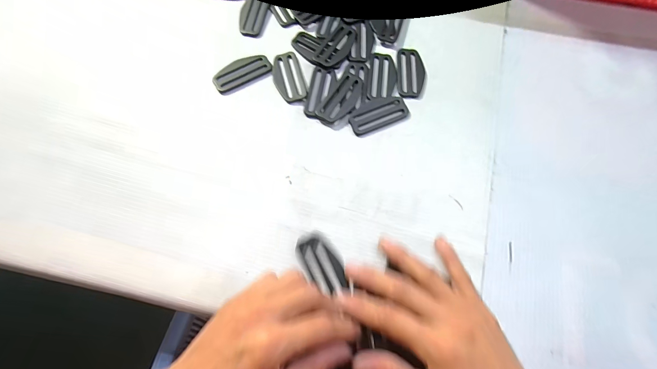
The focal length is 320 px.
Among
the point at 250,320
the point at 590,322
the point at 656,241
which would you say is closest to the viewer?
the point at 250,320

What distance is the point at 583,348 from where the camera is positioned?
24.5 cm

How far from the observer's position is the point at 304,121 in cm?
31.0

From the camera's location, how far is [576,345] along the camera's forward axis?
0.805ft

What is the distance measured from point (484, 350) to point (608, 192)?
0.681 feet

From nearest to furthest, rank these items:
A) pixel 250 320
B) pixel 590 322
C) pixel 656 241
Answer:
pixel 250 320 → pixel 590 322 → pixel 656 241

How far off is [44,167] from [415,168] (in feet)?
1.094

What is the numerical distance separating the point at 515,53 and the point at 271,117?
27.1 cm

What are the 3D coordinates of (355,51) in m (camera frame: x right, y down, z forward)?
(0.028, -0.141, 0.340)

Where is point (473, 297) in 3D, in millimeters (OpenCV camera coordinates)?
(108, 85, 240)

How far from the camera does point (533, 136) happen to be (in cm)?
31.3

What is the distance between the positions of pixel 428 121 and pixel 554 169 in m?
0.124

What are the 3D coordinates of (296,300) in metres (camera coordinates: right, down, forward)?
(-0.021, 0.076, 0.211)

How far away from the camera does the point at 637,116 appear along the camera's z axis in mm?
323

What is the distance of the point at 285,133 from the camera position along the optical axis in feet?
1.005

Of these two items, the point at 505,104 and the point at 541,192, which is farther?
the point at 505,104

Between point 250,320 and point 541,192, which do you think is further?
point 541,192

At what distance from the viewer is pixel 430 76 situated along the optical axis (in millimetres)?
333

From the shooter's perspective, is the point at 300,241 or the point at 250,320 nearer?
the point at 250,320

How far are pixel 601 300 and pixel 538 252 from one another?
0.184ft

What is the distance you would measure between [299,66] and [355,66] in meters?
0.057

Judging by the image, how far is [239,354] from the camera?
18.1 centimetres

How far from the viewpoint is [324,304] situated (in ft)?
0.717
